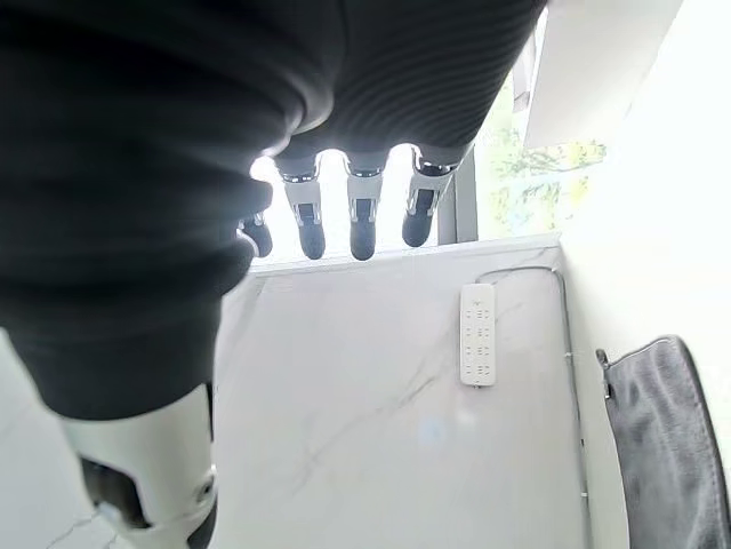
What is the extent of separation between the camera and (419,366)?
0.774 m

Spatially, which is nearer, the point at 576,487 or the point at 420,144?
the point at 420,144

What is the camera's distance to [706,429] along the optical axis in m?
0.318

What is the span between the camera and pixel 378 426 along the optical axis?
78.2cm

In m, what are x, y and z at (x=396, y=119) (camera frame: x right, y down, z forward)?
(0.012, -0.041, 0.086)

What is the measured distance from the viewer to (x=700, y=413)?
0.328 metres

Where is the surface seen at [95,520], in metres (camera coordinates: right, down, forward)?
(-0.685, 0.620, 0.972)

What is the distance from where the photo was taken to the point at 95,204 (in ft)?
0.157

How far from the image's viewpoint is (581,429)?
65.3cm

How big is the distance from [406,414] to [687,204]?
57.7 cm

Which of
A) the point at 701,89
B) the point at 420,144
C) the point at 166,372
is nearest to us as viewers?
the point at 166,372

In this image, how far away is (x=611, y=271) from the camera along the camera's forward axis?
1.769 feet

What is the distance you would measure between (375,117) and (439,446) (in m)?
0.758

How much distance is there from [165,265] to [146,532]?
0.168 ft

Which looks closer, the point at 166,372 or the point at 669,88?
the point at 166,372

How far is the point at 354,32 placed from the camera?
0.210 feet

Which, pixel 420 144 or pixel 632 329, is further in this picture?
pixel 632 329

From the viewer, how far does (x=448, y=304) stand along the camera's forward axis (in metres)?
0.776

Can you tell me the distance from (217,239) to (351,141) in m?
0.051

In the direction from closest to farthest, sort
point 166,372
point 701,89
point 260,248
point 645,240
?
point 166,372 → point 260,248 → point 701,89 → point 645,240

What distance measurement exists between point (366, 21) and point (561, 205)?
88.2cm

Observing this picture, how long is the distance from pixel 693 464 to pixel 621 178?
1.236ft

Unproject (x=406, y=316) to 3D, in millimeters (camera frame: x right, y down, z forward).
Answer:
(129, 54, 804)
